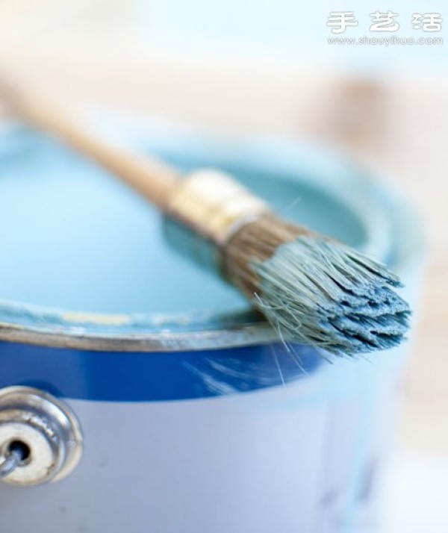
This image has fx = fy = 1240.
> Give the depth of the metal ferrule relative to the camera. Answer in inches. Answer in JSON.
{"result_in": 16.2}
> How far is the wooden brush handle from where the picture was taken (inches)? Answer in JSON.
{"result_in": 18.4}
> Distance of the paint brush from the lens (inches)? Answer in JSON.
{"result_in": 15.3}
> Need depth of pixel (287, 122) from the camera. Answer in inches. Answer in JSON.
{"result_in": 23.4}
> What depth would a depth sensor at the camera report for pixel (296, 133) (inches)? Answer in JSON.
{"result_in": 23.3}
